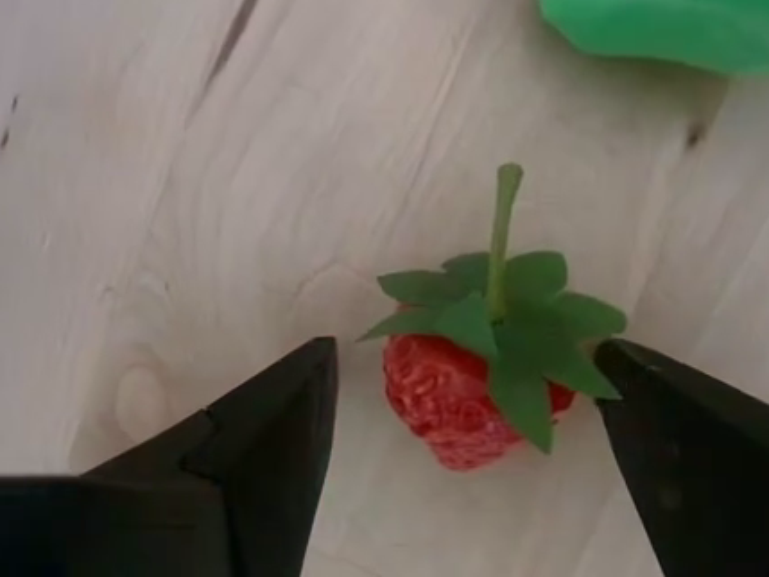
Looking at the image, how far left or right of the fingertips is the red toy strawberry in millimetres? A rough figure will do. 4 to the right
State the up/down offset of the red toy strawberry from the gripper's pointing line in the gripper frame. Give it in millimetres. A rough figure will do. 14 up
